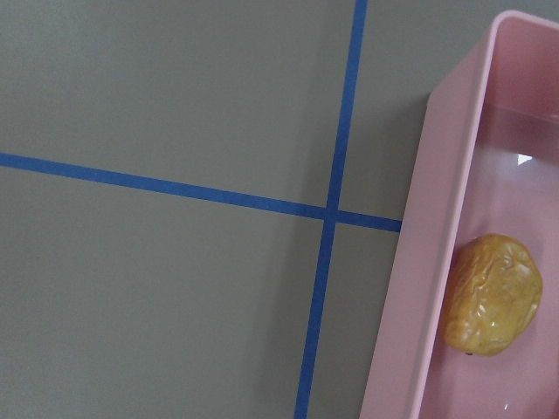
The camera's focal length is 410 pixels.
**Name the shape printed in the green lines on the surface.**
The lines on the surface are blue, not green, and they cross each other.

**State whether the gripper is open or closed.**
Can't tell; no gripper is visible.

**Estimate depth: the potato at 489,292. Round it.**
30 centimeters

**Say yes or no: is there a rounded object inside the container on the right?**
Yes, a rounded object is inside the container on the right.

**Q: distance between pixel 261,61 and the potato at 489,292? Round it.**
25 centimeters

